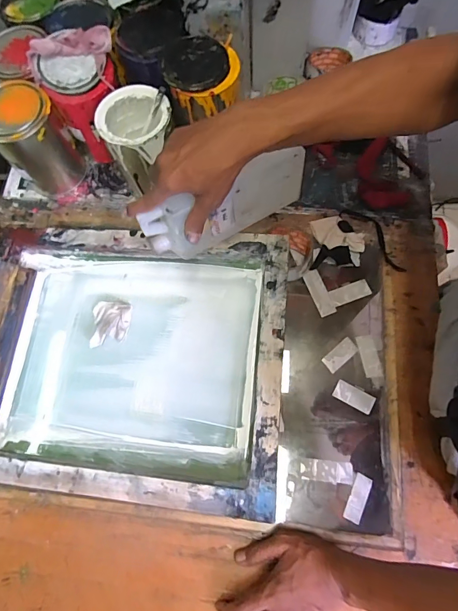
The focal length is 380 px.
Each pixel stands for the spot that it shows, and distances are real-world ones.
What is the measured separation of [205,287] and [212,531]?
329 mm

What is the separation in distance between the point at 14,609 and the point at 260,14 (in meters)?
0.899

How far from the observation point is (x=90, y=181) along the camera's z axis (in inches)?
26.30

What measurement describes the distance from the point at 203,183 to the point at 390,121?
19.7cm

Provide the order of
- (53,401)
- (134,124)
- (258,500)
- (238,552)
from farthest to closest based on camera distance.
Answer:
(134,124), (53,401), (238,552), (258,500)

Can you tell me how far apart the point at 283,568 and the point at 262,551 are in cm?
3.2

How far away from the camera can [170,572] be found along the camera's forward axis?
49.7 centimetres

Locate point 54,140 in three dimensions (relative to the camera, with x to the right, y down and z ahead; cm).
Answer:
(-28.0, -26.5, 59.9)

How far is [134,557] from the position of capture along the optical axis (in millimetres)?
504

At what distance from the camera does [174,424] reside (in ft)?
1.703

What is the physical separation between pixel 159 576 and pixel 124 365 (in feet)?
0.892

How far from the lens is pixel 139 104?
23.01 inches

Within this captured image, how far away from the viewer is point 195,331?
548mm

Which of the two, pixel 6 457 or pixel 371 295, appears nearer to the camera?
pixel 6 457

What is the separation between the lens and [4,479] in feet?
1.620

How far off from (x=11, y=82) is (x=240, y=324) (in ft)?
1.635

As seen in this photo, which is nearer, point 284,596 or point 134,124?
point 284,596

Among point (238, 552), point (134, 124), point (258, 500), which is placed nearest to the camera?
point (258, 500)

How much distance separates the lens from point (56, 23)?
0.573m

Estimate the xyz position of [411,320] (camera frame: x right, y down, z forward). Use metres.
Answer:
(0.273, 0.022, 0.563)

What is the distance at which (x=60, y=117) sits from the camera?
0.585 meters

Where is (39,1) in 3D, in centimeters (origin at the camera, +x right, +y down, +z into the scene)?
(-30.8, -49.5, 60.0)

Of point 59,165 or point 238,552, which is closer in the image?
point 238,552
